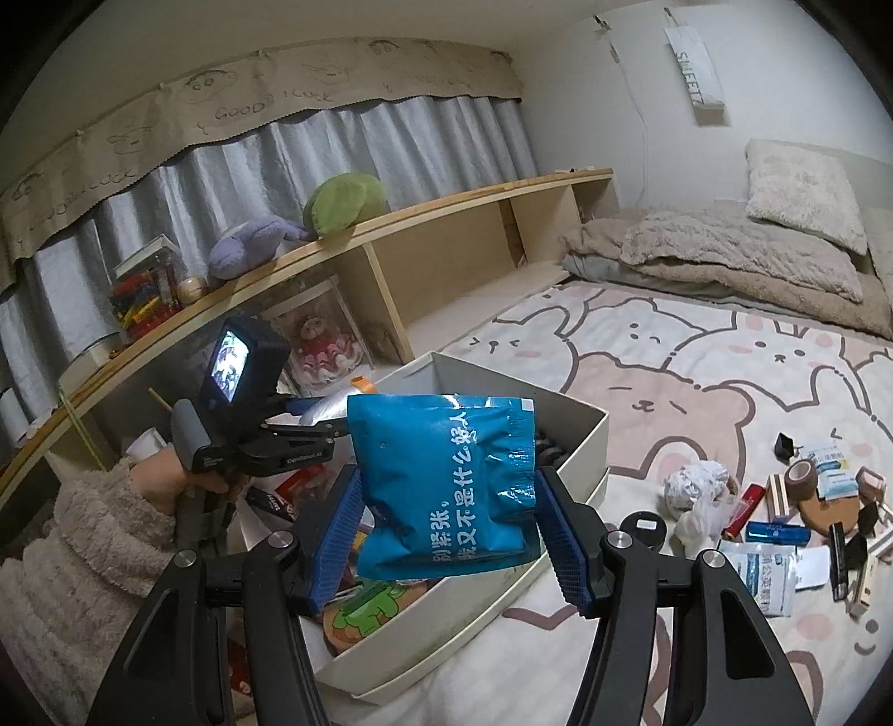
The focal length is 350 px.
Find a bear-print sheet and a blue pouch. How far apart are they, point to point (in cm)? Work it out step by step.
Bear-print sheet: at (696, 380), depth ≈ 44.2 cm
Blue pouch: at (446, 480), depth ≈ 10.4 cm
Offset across the image ≈ 39.2 cm
Depth offset = 44.2 - 10.4 = 33.8 cm
Straight-line distance = √(offset across the image² + depth offset²) = √(39.2² + 33.8²) = 51.8 cm
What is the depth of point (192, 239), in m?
0.575
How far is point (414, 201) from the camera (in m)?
0.925
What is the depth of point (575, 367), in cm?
56.4
